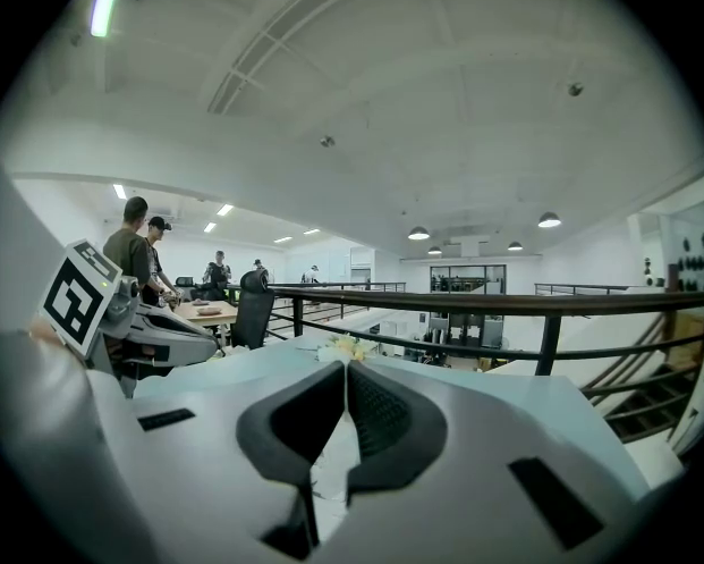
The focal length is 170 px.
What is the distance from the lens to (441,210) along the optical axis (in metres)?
4.527

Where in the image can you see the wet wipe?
[328,453]

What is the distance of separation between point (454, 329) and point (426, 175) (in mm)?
6009

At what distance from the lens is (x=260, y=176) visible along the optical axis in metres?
2.138

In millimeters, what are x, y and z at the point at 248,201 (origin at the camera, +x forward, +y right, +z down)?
(2097, -1479, -1155)

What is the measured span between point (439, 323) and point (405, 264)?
3.111 meters

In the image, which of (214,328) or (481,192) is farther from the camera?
(481,192)

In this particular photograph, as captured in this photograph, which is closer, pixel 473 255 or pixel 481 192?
pixel 481 192

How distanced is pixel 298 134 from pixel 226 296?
3.197 metres

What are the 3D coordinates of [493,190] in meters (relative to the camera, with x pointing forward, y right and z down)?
(3.122, 3.414, -2.196)

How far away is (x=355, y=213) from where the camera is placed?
406.8 cm

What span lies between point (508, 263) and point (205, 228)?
10135mm

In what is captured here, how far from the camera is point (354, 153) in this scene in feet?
9.270

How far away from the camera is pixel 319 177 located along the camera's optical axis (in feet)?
9.884

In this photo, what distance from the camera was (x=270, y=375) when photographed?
1.621ft

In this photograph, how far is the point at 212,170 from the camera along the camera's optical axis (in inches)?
62.68

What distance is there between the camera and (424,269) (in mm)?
5989

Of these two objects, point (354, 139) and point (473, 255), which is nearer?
point (354, 139)
